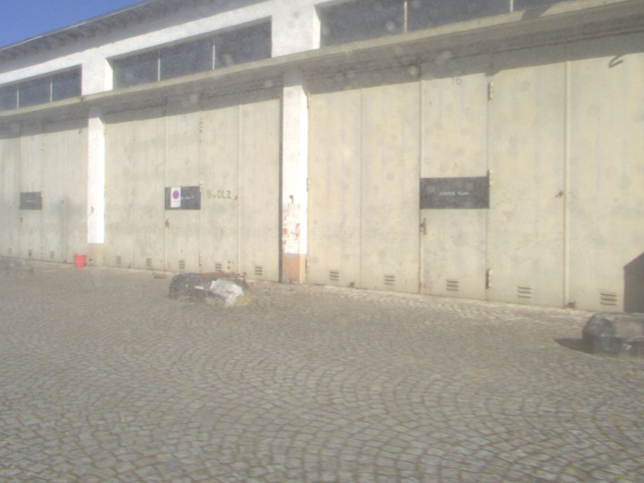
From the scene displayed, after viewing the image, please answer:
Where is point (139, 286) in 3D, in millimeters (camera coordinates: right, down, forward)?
(-3323, 785, 10690)

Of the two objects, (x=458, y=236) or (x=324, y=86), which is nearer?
(x=458, y=236)

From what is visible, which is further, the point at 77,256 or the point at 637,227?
the point at 77,256

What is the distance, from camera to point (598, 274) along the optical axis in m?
8.09

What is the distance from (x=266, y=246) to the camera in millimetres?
11216

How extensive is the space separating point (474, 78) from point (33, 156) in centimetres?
1234

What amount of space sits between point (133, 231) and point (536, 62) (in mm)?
9182

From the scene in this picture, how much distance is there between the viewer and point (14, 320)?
299 inches

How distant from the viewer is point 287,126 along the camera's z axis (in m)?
10.7

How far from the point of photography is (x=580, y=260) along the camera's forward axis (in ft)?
26.9

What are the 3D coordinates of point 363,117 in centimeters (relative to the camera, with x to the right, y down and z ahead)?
(70, -202, 995)

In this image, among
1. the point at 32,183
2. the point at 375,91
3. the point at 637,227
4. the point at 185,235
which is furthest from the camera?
the point at 32,183

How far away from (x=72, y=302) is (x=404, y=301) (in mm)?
5045

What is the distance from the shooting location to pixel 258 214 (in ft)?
37.1

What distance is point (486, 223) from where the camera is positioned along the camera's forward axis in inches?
350

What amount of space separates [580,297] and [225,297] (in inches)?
191

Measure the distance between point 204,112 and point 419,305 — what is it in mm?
6043

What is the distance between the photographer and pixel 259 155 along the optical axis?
11.3 m

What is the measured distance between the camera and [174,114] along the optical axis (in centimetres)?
1257

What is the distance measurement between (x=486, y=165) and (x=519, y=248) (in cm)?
125

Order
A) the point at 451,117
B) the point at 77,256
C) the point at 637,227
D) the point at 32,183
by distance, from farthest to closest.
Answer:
the point at 32,183
the point at 77,256
the point at 451,117
the point at 637,227

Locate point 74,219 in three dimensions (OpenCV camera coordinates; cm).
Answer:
(-626, -54, 1475)

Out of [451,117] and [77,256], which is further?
[77,256]
